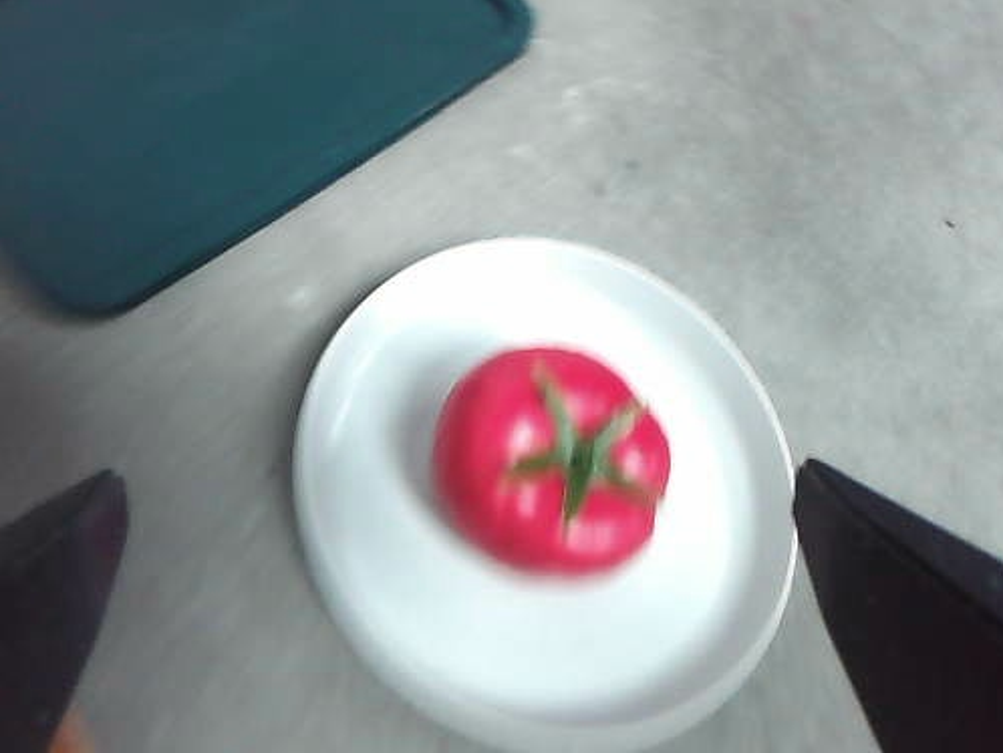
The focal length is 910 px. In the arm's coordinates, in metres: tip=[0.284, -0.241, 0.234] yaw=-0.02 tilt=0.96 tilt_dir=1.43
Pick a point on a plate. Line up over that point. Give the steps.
Plate: pixel (389, 472)
Where the gripper would land: (359, 724)
Error right in the image ≈ 0.005 m
Error up in the image ≈ 0.081 m
Image right, in the arm's axes = (cos(yaw), sin(yaw)) = (cos(-0.02), sin(-0.02)) = (1.000, -0.020)
Image up, in the arm's axes = (-sin(yaw), cos(yaw)) = (0.020, 1.000)
Move = error right · image right + error up · image up = 0.005 · (1.000, -0.020) + 0.081 · (0.020, 1.000) = (0.007, 0.081) m
New position = tip + move = (0.284, -0.241) + (0.007, 0.081) = (0.291, -0.160) m
Distance to move = √(0.007² + 0.081²) = 0.081 m
Lined up to begin with (within 0.02 m)? 0.081 ≥ 0.02, so no
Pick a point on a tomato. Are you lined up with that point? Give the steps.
Tomato: pixel (552, 458)
Where the gripper would land: (359, 724)
Error right in the image ≈ 0.053 m
Error up in the image ≈ 0.069 m
Image right, in the arm's axes = (cos(yaw), sin(yaw)) = (cos(-0.02), sin(-0.02)) = (1.000, -0.020)
Image up, in the arm's axes = (-sin(yaw), cos(yaw)) = (0.020, 1.000)
Move = error right · image right + error up · image up = 0.053 · (1.000, -0.020) + 0.069 · (0.020, 1.000) = (0.054, 0.068) m
New position = tip + move = (0.284, -0.241) + (0.054, 0.068) = (0.338, -0.173) m
Distance to move = √(0.054² + 0.068²) = 0.087 m
Lined up (within 0.02 m)? 0.087 ≥ 0.02, so no
